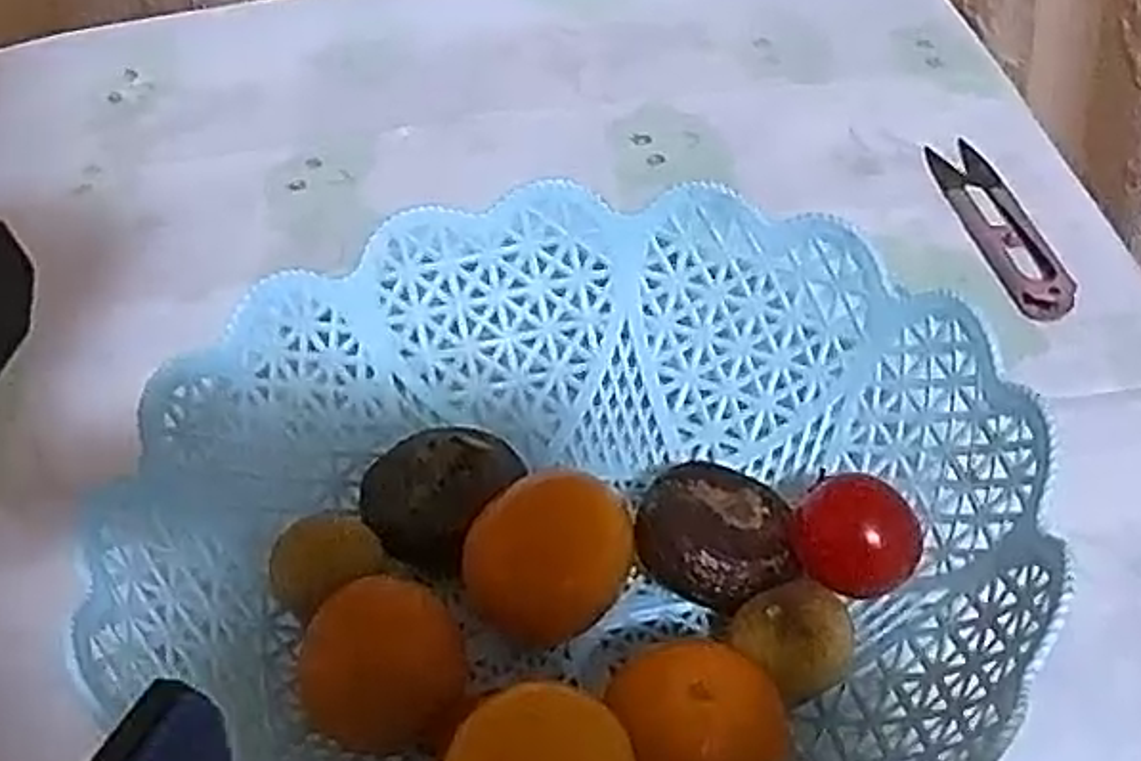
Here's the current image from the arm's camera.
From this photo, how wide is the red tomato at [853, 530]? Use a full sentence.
The width of the red tomato at [853, 530] is 2.8 cm.
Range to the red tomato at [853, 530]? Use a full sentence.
Relative to the camera, the red tomato at [853, 530] sits at a depth of 25.3 cm.
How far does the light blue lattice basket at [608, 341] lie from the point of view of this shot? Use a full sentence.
The light blue lattice basket at [608, 341] lies at roughly 32.0 cm from the camera.
